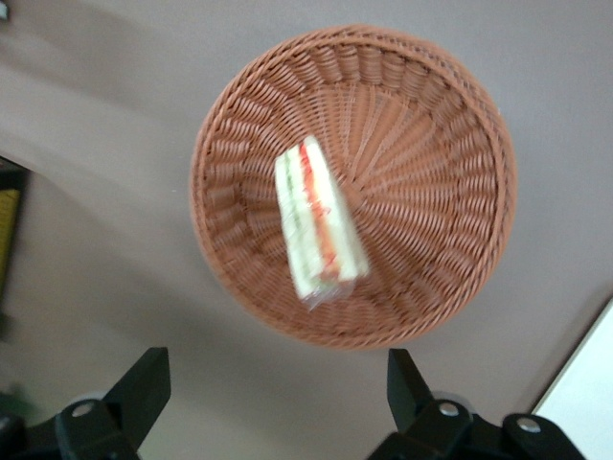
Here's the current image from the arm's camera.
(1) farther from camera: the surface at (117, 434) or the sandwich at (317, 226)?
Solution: the sandwich at (317, 226)
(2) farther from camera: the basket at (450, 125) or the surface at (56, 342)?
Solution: the surface at (56, 342)
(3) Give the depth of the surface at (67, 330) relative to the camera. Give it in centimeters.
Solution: 47.9 cm
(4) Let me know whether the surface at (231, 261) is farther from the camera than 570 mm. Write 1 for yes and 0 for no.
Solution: 0
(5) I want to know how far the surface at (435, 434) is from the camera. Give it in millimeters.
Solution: 93 mm
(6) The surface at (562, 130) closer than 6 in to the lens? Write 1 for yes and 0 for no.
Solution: 0
